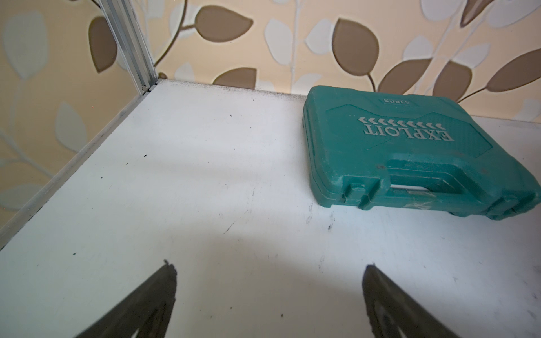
How far must the end effector move forward until its tips are level with the green tool case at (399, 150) in centimeters?
14.2
Need the left-right offset of the green tool case wrt the fingertips. I need it in centimeters.
right 15.0
Is the green tool case higher or lower than the gripper's aim point in the wrist camera, and by what distance in centimeters?
up 0.6
